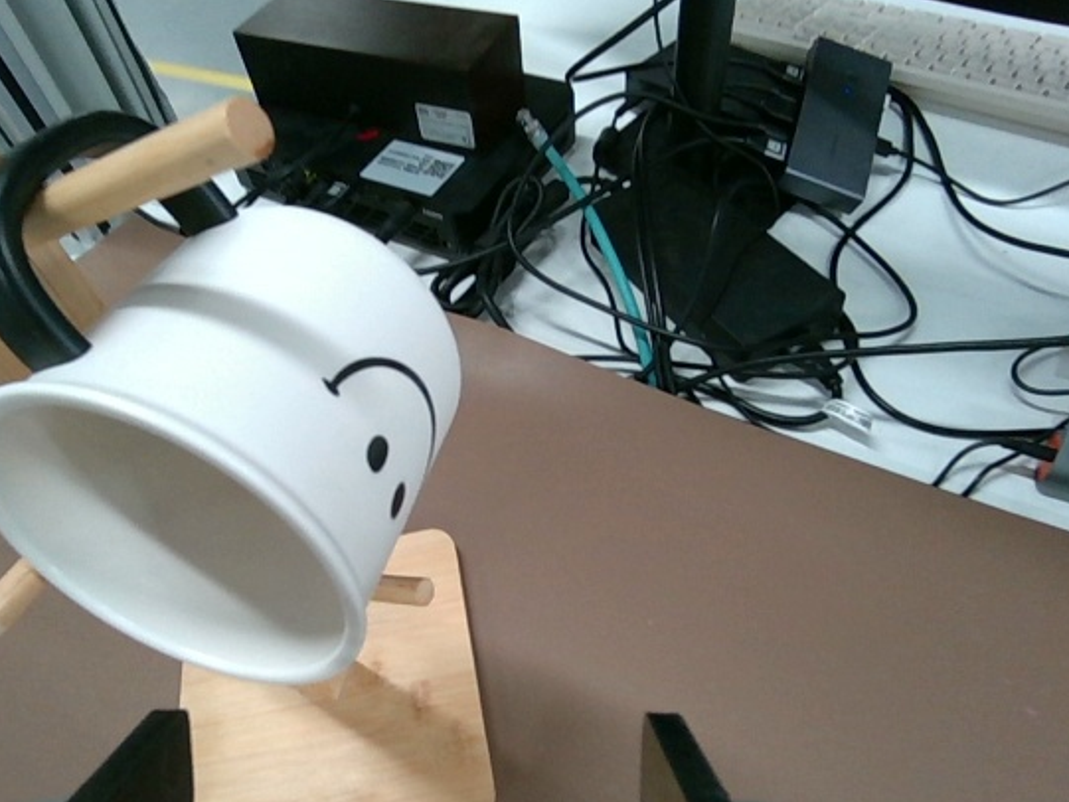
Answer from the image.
1. I'd like to know the width of the white cup. In meters, please. Reply in plain English.
I'd estimate 0.08 m.
2. How long is it, the white cup? In meters, please. Reply in plain English.
I make the white cup about 0.12 m.
3. the white cup vs the black box located at (415,72), which is further away
Reply in plain English.
It would be the black box.
